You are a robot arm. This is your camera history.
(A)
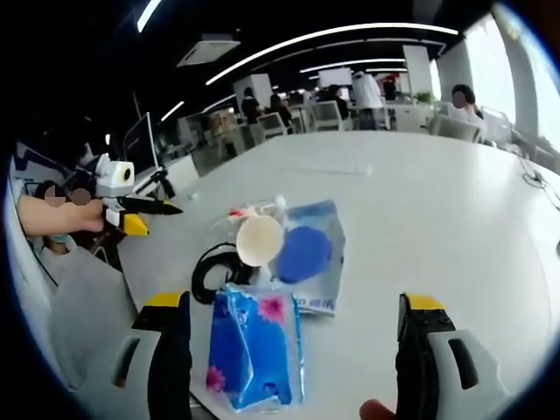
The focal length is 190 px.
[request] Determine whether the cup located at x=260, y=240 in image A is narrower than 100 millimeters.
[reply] yes
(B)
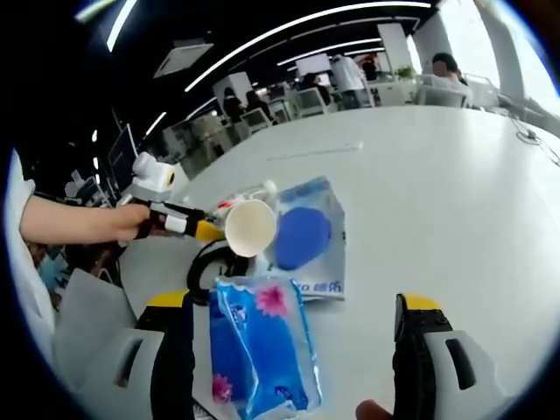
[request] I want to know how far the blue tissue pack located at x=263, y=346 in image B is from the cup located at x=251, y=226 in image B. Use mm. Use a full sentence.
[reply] In the real scene, the blue tissue pack located at x=263, y=346 in image B and the cup located at x=251, y=226 in image B are separated by 148 millimeters, point to point.
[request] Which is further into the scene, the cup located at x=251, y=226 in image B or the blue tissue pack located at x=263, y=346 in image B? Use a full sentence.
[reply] For the cup located at x=251, y=226 in image B versus the blue tissue pack located at x=263, y=346 in image B, the deeper object is the cup.
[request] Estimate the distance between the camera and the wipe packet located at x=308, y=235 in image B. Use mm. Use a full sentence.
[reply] The z-distance from the camera to the wipe packet located at x=308, y=235 in image B is 249 millimeters.
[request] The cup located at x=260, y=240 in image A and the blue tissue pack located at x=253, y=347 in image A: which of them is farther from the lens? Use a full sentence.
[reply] Between the cup located at x=260, y=240 in image A and the blue tissue pack located at x=253, y=347 in image A, the object deeper in the scene is the cup.
